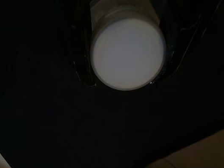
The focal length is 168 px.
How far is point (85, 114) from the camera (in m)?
0.715
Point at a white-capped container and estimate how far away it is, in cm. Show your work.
Location: (127, 52)
Endpoints: (91, 45), (165, 45)
Size in the image = 165 - 91 = 74 px
True size ~ 3.3 cm
Distance from the camera = focal length * true size / size in the image = 168 * 3.3 / 74 = 7.5 cm
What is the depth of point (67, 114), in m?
0.714
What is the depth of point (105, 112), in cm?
71.5
